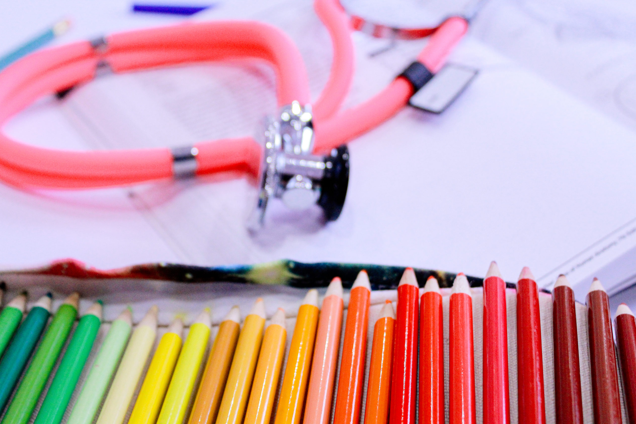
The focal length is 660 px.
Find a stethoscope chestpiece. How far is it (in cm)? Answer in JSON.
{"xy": [300, 167], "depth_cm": 33.7}
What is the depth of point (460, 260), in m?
0.333
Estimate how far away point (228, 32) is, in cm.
43.6
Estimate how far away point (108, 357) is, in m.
0.290
